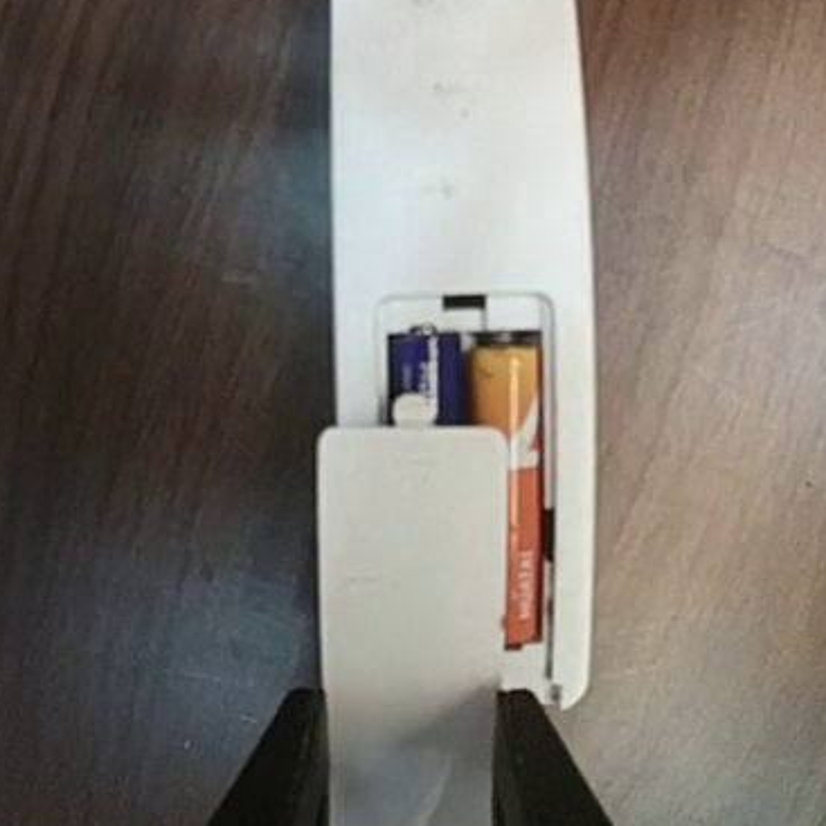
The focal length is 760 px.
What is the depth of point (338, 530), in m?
0.093
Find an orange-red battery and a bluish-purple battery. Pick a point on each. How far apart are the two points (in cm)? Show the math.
Orange-red battery: at (505, 370), depth ≈ 10.1 cm
Bluish-purple battery: at (424, 358), depth ≈ 10.1 cm
Gap in the image plane ≈ 1.1 cm
Depth gap = 10.1 − 10.1 = 0.0 cm
Distance = √(gap in the image plane² + depth gap²) = √(1.1² + 0.0²) = 1.1 cm
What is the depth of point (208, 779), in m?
0.124
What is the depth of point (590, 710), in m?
0.120
